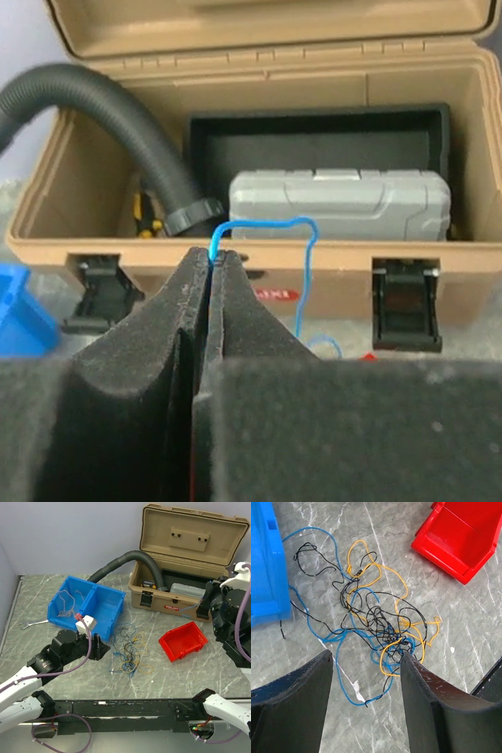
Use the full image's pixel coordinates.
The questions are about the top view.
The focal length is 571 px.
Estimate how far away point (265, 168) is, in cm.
64.0
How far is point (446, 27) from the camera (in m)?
0.56
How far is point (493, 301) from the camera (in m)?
0.57
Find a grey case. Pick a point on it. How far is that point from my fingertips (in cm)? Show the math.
Where the fingertips would meet: at (210, 259), depth ≈ 14.9 cm
Grey case: at (338, 202), depth ≈ 51.0 cm
Ahead = object depth - fingertip depth = 51.0 - 14.9 = 36.1 cm
Right of the fingertips ≈ 10.0 cm
Down from the fingertips ≈ -0.5 cm
Total distance = sqrt(ahead^2 + right^2 + down^2) = sqrt(36.1^2 + 10.0^2 + (-0.5)^2) = 37.5 cm
